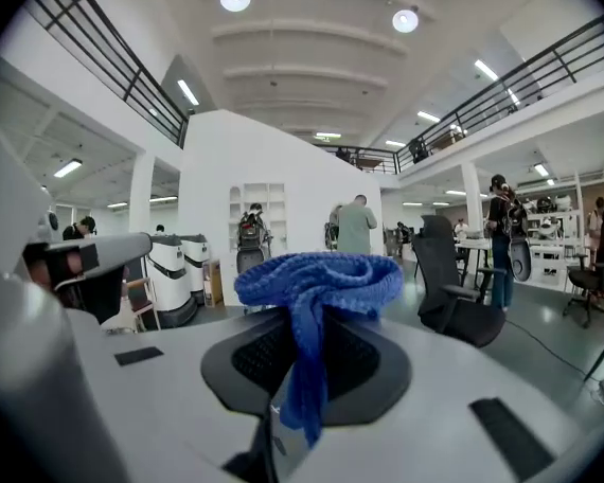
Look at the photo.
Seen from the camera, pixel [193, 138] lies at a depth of 2.54 metres.
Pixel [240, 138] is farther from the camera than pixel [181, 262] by 0.78 metres.
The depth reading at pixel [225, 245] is 2.54 metres.
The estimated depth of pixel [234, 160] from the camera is 2.57 metres.
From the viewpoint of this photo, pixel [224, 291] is 2.20 metres away.
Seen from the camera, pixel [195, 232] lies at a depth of 2.51 metres.
